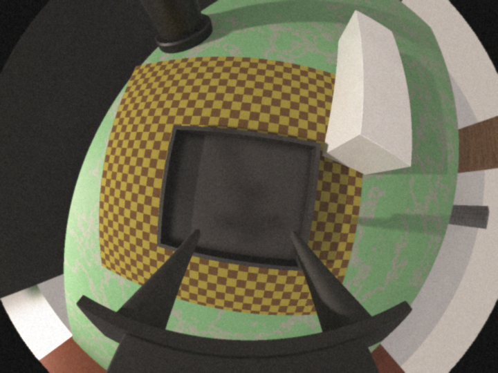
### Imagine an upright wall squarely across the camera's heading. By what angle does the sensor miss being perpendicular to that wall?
2°.

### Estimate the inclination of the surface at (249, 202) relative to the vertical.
90°.

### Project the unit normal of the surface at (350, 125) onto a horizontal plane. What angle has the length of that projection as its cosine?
0°.

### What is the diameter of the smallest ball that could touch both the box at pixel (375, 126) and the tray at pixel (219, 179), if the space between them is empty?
9 mm.

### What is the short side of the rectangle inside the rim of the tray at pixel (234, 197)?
115 mm.

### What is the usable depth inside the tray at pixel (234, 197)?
14 mm.

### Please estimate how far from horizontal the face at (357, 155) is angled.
90°.

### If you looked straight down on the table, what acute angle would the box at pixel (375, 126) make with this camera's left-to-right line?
72°.

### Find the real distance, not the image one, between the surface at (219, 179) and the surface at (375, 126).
144 mm.

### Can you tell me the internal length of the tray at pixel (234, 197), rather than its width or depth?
137 mm.

